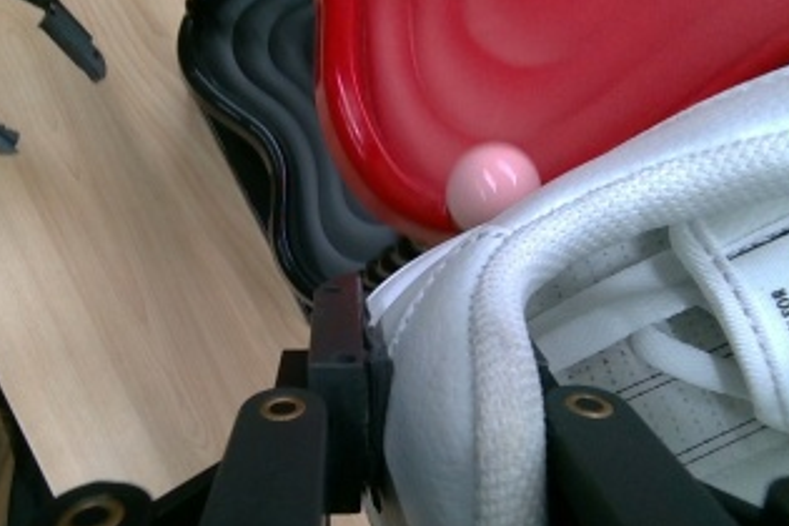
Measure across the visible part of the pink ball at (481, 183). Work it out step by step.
True size: about 2.9 cm
Opposite edges: (447, 204), (526, 156)
Apparent size = sqrt((526 - 447)^2 + (204 - 156)^2) = 92 px
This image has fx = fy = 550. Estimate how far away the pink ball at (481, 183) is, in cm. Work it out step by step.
Distance from the camera = focal length * true size / apparent size = 550 * 2.9 / 92 = 17.3 cm
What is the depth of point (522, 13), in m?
0.205
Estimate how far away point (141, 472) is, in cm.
44.7
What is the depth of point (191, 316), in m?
0.479
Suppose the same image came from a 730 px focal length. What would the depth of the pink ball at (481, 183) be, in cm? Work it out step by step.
Distance from the camera = focal length * true size / apparent size = 730 * 2.9 / 92 = 23.0 cm
